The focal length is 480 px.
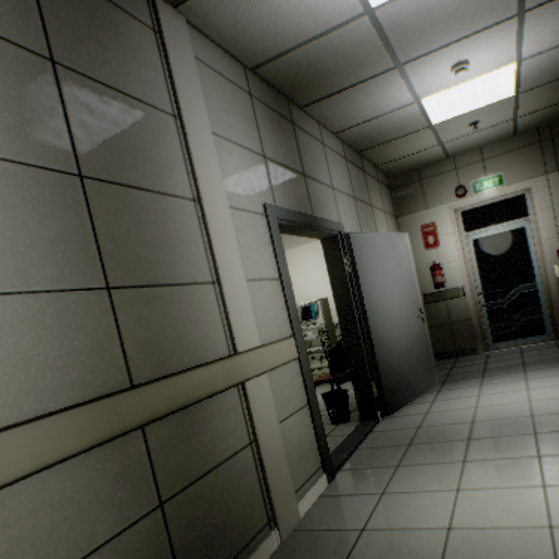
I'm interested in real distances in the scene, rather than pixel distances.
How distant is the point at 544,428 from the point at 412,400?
6.31 ft

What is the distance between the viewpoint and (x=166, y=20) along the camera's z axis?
9.99ft

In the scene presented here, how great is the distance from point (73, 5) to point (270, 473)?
2605 mm

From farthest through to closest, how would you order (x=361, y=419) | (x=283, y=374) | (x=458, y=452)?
1. (x=361, y=419)
2. (x=458, y=452)
3. (x=283, y=374)

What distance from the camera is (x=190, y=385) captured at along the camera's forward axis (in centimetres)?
231

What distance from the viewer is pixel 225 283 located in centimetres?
289

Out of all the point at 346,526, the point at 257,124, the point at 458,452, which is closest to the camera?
the point at 346,526

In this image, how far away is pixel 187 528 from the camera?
210cm

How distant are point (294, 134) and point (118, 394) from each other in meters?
3.38

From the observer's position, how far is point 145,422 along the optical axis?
199 cm

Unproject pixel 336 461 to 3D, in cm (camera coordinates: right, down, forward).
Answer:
(49, 158, 391)

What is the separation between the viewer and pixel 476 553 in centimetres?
214

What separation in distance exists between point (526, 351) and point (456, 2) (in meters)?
5.27

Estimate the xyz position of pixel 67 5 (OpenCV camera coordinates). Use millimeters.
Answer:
(-944, -1205, 2363)

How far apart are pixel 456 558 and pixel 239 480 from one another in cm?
119

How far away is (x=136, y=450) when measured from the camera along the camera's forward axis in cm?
197

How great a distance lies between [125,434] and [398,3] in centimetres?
339

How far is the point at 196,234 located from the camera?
9.17ft

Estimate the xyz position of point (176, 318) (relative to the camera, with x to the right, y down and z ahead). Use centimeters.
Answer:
(-52, 21, 245)

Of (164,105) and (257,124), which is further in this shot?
(257,124)

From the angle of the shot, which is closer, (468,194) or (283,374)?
(283,374)

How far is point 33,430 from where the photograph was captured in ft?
5.10

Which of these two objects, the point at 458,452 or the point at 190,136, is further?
the point at 458,452
